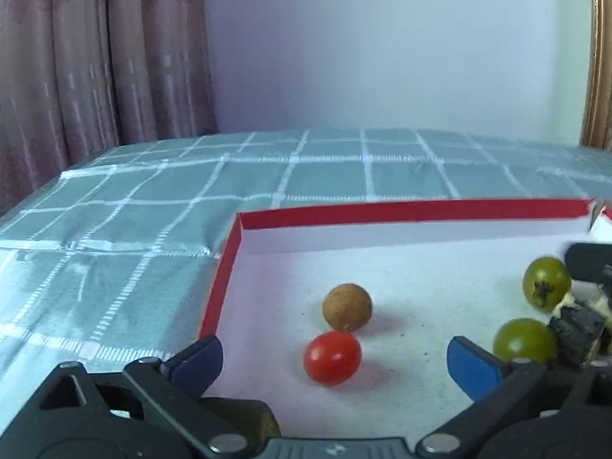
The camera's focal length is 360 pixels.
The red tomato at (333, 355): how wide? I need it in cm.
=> It's about 2.5 cm across.
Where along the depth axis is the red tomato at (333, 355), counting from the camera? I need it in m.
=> I'd say 0.151 m.
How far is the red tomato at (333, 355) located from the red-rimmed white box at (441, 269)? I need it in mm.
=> Around 122 mm, point to point.
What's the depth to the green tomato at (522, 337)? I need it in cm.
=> Close to 15.1 cm.
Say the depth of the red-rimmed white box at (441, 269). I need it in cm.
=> Close to 24.4 cm.
